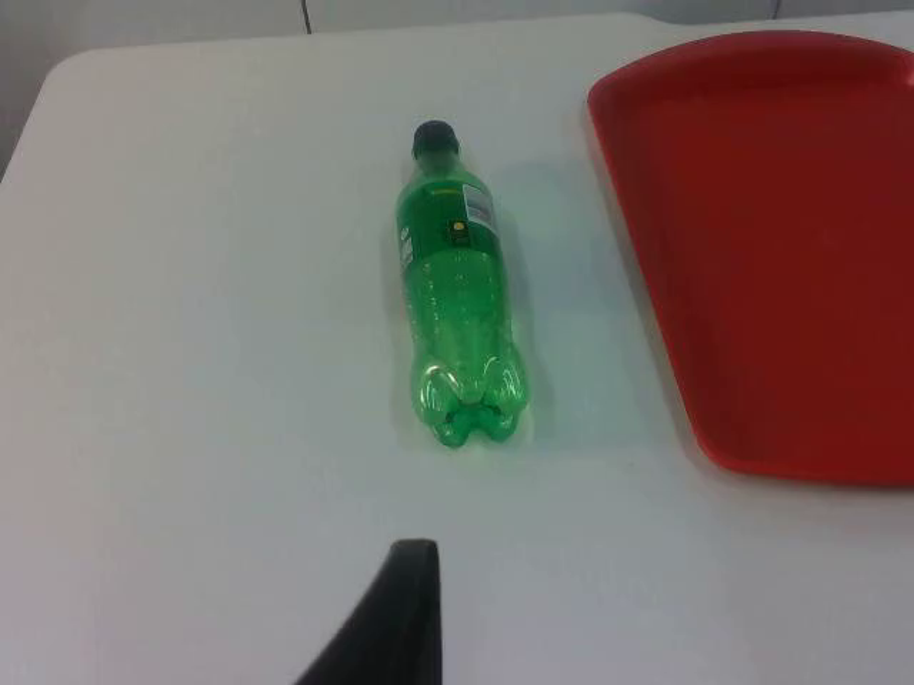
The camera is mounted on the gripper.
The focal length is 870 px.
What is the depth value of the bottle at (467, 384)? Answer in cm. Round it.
About 44 centimetres.
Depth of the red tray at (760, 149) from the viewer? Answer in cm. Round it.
About 61 centimetres from the camera.
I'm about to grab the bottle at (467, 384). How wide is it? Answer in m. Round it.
The bottle at (467, 384): about 0.06 metres.
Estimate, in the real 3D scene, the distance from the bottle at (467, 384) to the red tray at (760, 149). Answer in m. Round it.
Looks like 0.31 metres.
